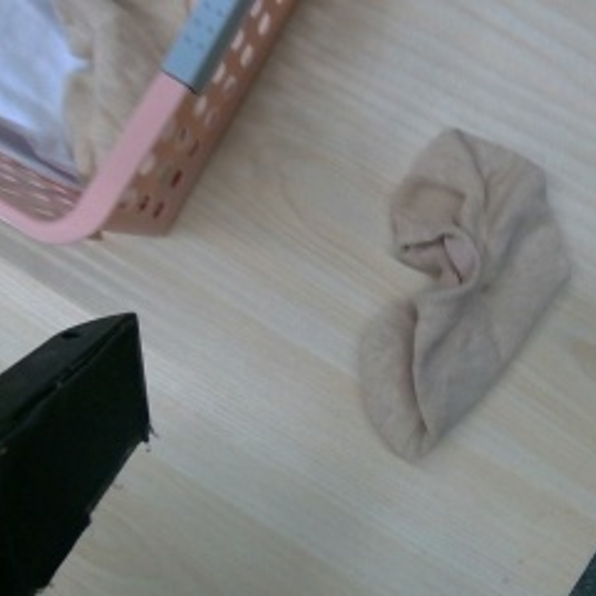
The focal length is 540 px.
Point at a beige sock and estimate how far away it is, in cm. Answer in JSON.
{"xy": [468, 286], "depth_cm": 24.7}
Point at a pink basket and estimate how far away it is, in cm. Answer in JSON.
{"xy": [120, 187], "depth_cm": 16.8}
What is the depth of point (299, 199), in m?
0.251
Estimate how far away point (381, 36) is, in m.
0.247
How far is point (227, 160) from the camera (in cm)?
25.2
